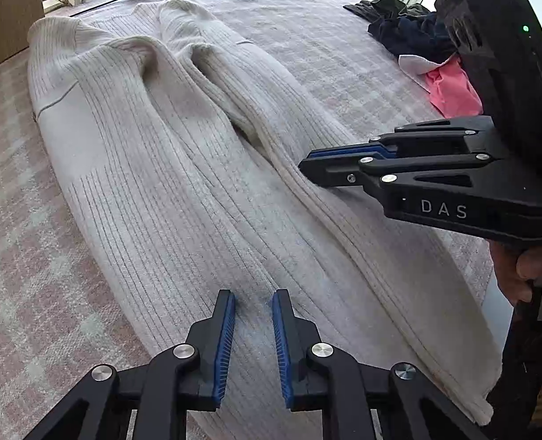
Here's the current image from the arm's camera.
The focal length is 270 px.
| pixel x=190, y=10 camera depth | 22.6 cm |
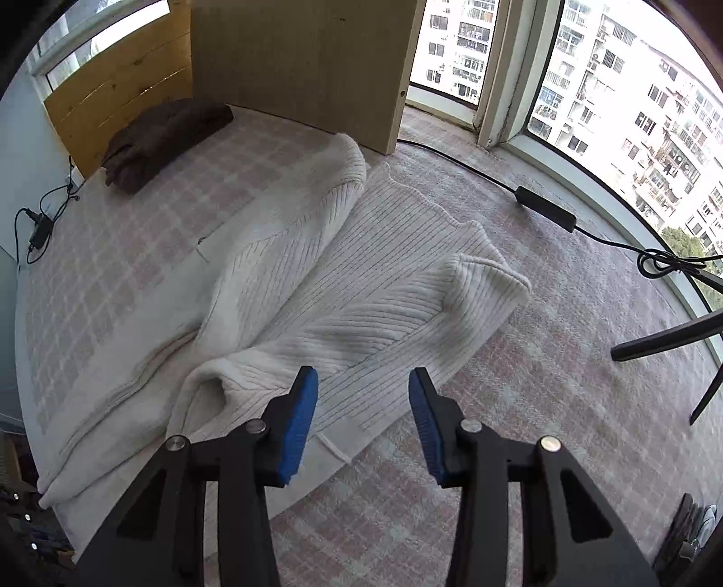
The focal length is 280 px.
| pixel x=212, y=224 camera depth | 22.0 cm |
